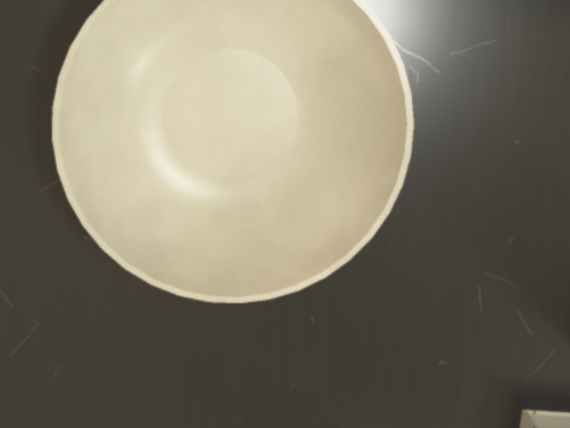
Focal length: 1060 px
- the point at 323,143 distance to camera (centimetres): 53.1
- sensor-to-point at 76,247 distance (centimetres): 54.1
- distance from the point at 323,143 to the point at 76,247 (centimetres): 13.7
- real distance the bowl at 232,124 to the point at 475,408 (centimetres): 20.4
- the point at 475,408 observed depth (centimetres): 58.2
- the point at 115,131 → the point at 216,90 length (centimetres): 5.4
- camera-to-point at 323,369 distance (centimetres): 56.9
